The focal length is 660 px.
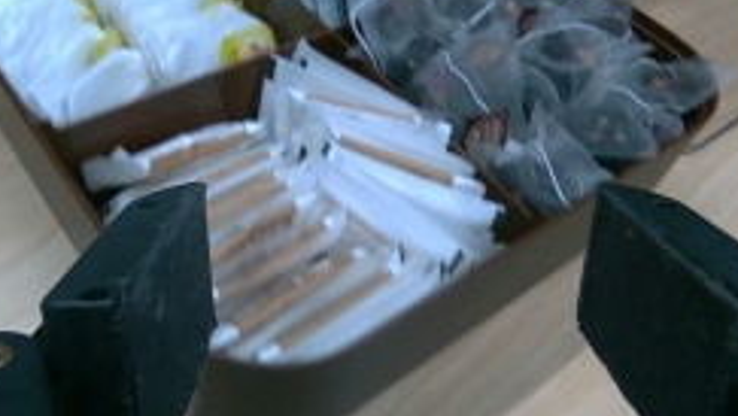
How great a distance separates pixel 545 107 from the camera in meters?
0.262

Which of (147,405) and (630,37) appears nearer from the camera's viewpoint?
(147,405)

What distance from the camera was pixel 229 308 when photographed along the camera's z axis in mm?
196

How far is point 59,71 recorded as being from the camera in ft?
0.869

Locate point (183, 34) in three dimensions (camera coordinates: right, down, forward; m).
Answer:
(-0.081, -0.075, 0.290)

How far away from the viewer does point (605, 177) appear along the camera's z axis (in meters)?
0.238

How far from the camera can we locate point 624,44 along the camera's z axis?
289 millimetres

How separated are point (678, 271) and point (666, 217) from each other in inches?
0.55

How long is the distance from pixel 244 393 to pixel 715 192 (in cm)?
26.1

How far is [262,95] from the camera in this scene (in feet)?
0.893

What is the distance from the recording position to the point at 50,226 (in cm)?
25.8

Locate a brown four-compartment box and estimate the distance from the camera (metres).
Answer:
[347,387], 0.201 metres

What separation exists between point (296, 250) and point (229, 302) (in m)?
0.027

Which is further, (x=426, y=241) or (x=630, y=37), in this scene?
(x=630, y=37)

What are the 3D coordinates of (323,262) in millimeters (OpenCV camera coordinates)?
(-15, 17, 207)

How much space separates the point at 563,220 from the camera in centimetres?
22.4

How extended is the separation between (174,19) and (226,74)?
0.055 metres

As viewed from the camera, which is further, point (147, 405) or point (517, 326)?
point (517, 326)
